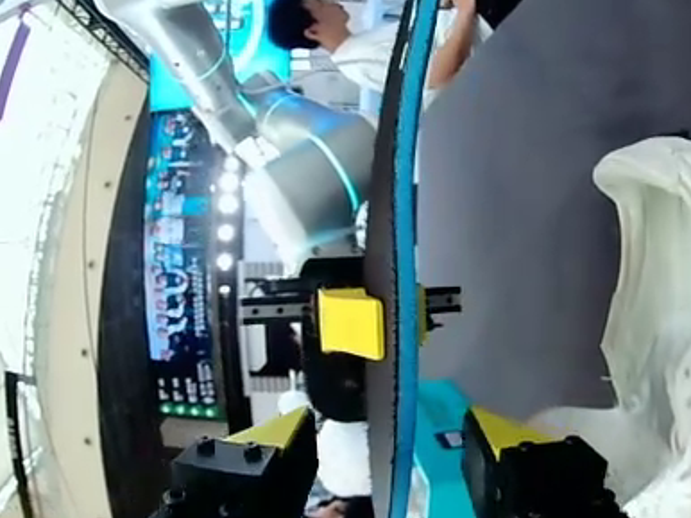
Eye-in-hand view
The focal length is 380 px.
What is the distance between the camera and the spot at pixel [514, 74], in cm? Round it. 46 centimeters from the camera.
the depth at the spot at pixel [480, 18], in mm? Roughly 969 millimeters.
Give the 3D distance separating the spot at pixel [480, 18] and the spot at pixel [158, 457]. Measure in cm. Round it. ~785 centimeters
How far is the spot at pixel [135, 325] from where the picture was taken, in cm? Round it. 593 centimeters, roughly.
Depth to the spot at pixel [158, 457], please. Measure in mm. Maybe 5922 millimeters.
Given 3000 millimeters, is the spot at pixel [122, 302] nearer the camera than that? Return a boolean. false
